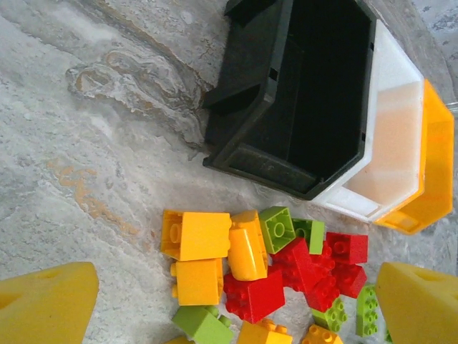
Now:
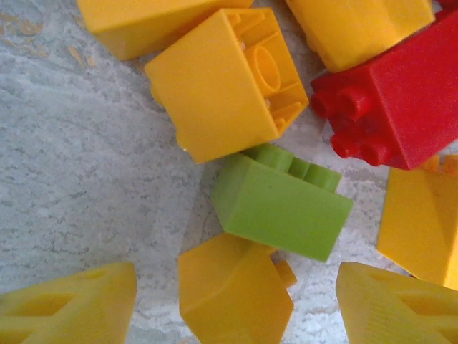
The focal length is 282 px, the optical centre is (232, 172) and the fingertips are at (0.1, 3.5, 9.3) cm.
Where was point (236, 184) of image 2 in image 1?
[198, 319]
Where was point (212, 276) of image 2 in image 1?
out of view
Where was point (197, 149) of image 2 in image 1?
[185, 300]
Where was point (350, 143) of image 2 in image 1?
[234, 307]
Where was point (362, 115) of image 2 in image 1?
[242, 299]
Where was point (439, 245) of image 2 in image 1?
out of view
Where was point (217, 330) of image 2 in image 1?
out of view
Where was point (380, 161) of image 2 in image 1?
[243, 318]
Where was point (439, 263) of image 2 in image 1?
out of view
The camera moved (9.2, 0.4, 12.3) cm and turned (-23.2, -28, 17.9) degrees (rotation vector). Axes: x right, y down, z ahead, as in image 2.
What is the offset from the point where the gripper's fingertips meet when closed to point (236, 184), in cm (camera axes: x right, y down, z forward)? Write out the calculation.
In image 1: (198, 319)
Lens distortion: small
Without the rotation = (198, 319) rotated by (23.2, 28, -17.9) degrees = (366, 181)
Disparity in x = 366 − 236 = 130 px
Pixels from centre = 366 − 232 = 134 px
Depth = (focal length × move right − pixels from centre × move ahead) ÷ disparity = (282 × 9.2 − 134 × 12.3) ÷ 130 = (2594.4 − 1648.2) ÷ 130 = 946.2 ÷ 130 = 7.3 cm
Right of the camera = (x − centre x) × depth ÷ focal length = (236 − 232) × 7.3 ÷ 282 = 0.1 cm
Down from the camera = (y − centre y) × depth ÷ focal length = (184 − 172) × 7.3 ÷ 282 = 0.3 cm
Offset = (right, down, depth) − fingertips = (0.1, 0.3, 7.3) − (0.1, 3.5, 9.3) = (0.0, -3.2, -2.0) cm
Between the fingers? no
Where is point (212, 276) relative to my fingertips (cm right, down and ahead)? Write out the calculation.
In image 1: out of view, so can't triangulate
Depth by eye ≈ 8.1 cm
Right of the camera = (x − centre x) × depth ÷ focal length = (212 − 232) × 8.1 ÷ 282 = -0.6 cm
Down from the camera = (y − centre y) × depth ÷ focal length = (276 − 172) × 8.1 ÷ 282 = 3.0 cm
Offset = (right, down, depth) − fingertips = (-0.6, 3.0, 8.1) − (0.1, 3.5, 9.3) = (-0.7, -0.5, -1.2) cm
Between the fingers? maybe
